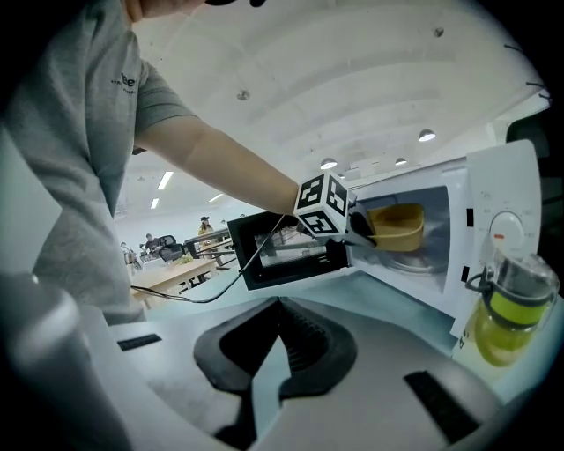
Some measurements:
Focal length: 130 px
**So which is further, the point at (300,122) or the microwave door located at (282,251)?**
the point at (300,122)

